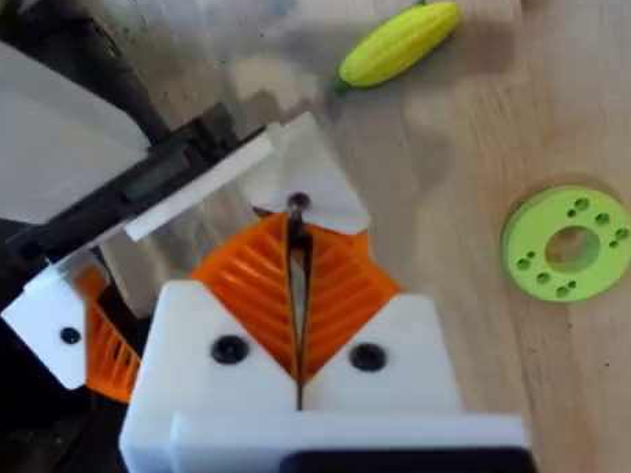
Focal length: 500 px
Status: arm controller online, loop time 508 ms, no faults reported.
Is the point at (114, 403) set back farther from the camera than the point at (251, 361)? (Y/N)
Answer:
Y
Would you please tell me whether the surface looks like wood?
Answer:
Yes, it does.
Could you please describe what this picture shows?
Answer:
A white and orange gripper is held over a light wooden surface with a yellow, vegetable-shaped object and a green ring with holes on it, while another white and orange gripper mechanism is visible at the left.
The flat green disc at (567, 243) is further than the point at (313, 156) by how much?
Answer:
approximately 7.3 inches
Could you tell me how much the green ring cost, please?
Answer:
I can't tell from the photo.
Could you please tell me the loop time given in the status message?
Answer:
508 ms
